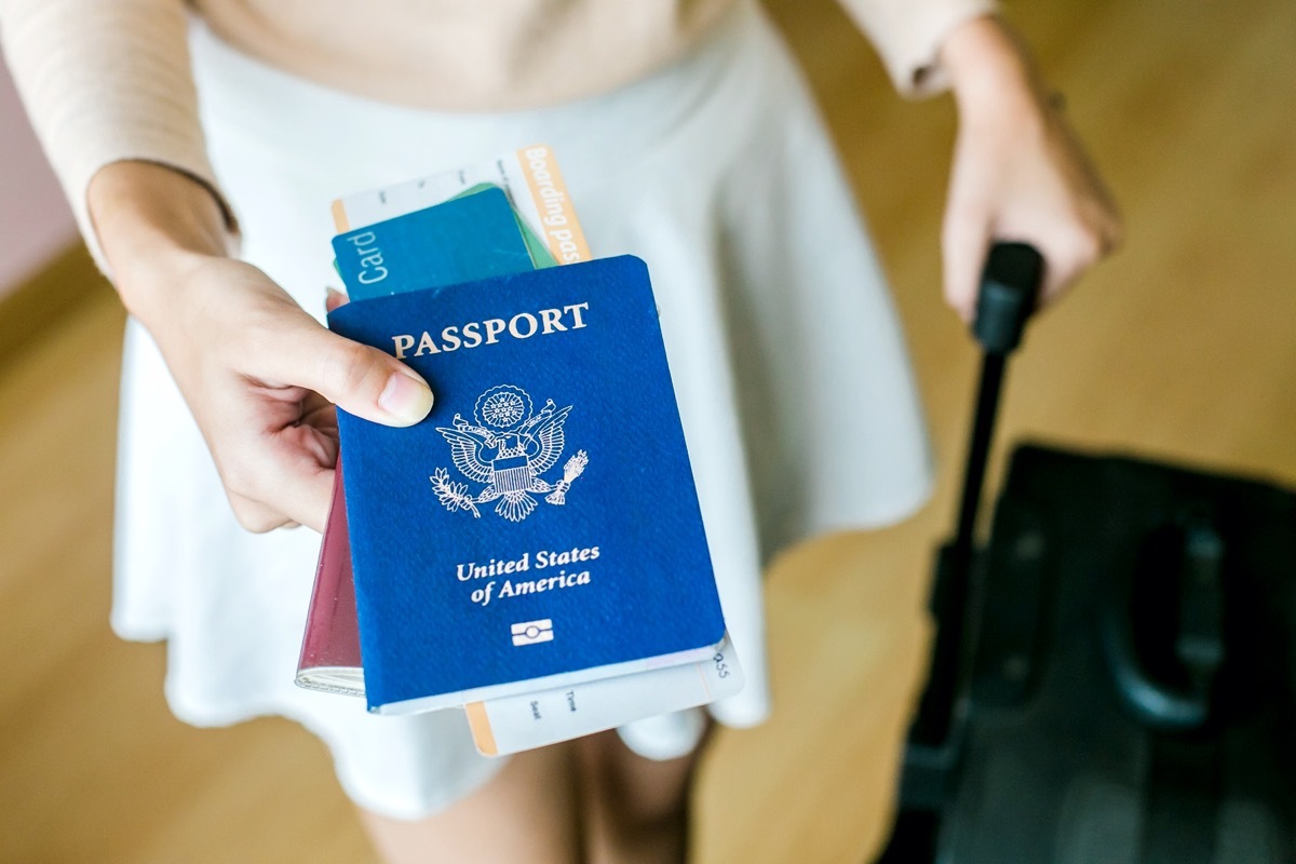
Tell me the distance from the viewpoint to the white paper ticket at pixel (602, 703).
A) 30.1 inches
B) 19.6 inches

B)

